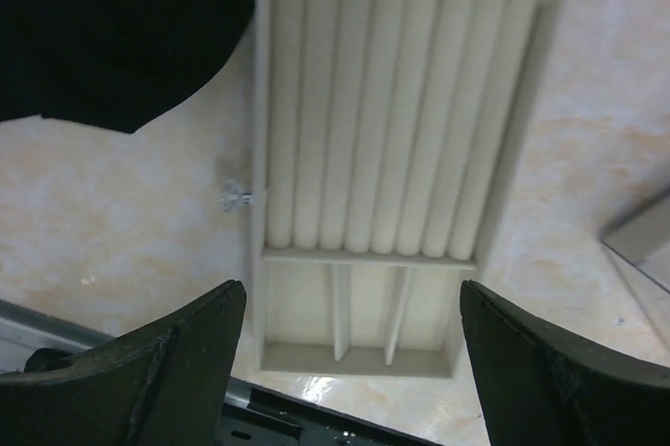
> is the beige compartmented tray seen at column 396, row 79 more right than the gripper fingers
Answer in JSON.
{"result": true}
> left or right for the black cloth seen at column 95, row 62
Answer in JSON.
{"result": "left"}
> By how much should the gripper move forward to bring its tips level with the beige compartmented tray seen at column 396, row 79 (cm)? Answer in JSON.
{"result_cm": 11.2}
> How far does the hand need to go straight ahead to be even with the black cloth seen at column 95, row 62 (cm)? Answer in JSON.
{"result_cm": 10.1}
